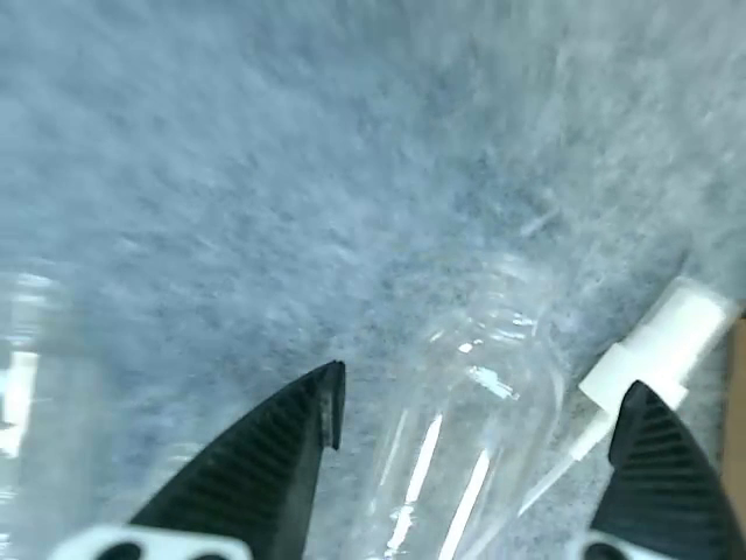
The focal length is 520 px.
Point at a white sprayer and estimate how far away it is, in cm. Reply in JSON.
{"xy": [659, 343], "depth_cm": 13.9}
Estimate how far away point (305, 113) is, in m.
0.138
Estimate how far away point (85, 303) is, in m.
0.151
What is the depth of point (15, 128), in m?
0.139
